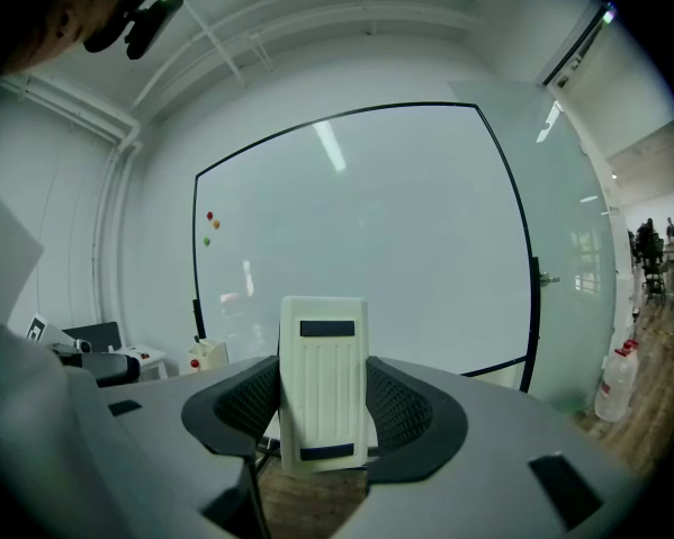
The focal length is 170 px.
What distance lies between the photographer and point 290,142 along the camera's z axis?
0.50 metres

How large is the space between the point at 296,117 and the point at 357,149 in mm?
738

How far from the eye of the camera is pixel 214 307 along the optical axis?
55.5cm

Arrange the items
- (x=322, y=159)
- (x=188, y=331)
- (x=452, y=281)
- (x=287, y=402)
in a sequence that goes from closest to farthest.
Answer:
(x=287, y=402) < (x=452, y=281) < (x=322, y=159) < (x=188, y=331)

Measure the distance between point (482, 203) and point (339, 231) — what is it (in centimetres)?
43.0

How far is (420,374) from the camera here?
0.243ft

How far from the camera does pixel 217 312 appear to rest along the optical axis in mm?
551

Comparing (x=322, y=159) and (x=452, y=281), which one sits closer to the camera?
(x=452, y=281)

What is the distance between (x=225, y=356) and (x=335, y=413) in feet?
2.20

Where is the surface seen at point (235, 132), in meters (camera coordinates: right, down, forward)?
(-0.710, -0.991, 0.909)

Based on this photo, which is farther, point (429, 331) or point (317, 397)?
point (429, 331)

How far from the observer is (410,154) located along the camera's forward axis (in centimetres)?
43.4

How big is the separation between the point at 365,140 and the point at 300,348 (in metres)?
0.59

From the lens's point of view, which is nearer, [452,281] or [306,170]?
[452,281]

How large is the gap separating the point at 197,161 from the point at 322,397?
166.4 centimetres

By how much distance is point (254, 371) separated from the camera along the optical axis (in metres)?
0.08

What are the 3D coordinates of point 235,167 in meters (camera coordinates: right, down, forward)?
(-0.392, -0.405, 0.547)

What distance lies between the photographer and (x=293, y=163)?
1.643ft

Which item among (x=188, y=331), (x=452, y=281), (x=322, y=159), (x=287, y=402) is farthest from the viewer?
(x=188, y=331)

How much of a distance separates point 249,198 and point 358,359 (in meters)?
0.62

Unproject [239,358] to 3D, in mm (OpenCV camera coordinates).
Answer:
(-363, 332, 533)

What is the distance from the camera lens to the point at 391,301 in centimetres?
44.1

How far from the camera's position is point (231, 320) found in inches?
21.15
